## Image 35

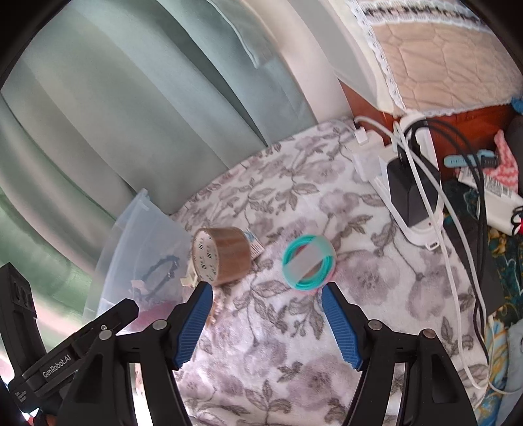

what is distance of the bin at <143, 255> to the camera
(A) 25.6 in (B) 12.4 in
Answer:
B
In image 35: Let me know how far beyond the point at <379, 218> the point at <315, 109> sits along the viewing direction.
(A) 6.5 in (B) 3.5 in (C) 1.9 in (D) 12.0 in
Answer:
A
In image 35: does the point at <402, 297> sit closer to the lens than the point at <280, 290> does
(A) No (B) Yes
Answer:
B
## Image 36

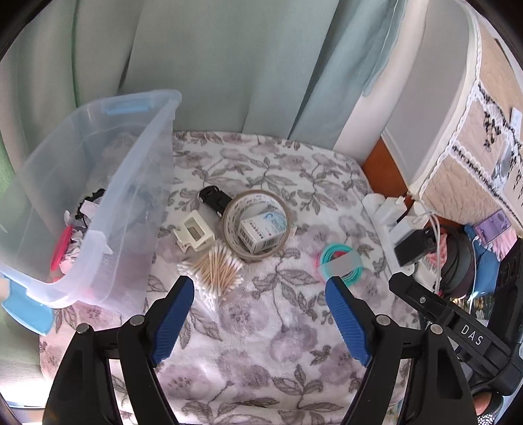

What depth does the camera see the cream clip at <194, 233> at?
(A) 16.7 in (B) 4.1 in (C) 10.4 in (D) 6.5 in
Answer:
C
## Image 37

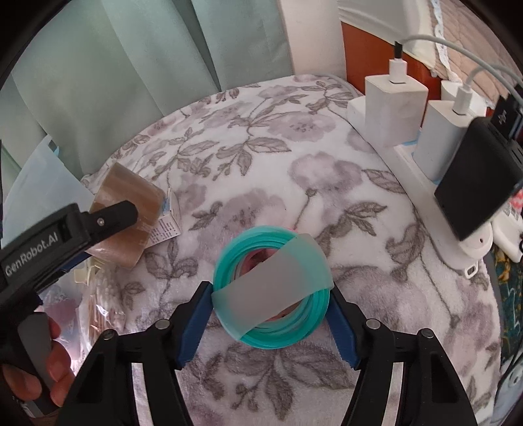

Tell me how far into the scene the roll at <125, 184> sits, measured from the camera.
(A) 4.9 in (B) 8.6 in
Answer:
A
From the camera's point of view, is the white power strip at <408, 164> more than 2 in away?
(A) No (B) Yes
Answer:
B
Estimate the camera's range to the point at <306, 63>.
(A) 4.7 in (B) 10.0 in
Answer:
B
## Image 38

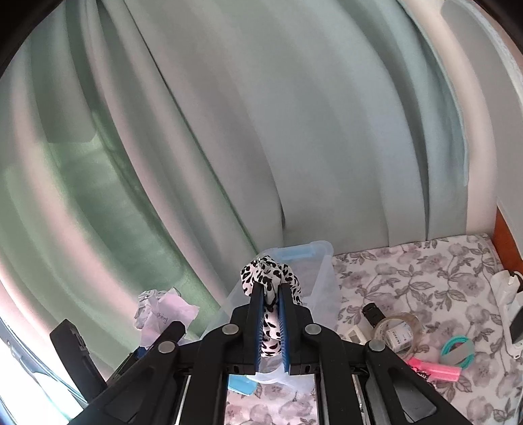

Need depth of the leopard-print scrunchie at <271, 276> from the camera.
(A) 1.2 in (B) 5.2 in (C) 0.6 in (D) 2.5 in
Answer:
B
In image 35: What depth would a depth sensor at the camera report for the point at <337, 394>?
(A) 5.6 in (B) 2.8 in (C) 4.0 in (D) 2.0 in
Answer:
A
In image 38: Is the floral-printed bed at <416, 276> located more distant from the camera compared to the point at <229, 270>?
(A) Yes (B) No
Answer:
B
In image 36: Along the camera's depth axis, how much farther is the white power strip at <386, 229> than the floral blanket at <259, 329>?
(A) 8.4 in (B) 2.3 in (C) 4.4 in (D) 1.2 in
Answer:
C
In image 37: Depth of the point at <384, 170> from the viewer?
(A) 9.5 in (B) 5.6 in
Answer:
B
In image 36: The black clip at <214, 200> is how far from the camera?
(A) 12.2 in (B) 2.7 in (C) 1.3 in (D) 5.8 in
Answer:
A
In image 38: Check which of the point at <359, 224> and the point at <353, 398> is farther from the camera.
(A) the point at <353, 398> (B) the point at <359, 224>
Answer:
B
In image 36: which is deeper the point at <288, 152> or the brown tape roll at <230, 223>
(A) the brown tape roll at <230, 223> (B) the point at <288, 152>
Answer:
B
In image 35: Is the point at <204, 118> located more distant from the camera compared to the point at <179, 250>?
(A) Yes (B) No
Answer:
B
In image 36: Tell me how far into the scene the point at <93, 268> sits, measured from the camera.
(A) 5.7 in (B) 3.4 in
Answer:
B
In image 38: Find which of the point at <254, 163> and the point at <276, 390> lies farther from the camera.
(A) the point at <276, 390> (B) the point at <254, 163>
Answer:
B
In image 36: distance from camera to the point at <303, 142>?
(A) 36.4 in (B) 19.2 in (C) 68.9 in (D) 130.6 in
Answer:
B
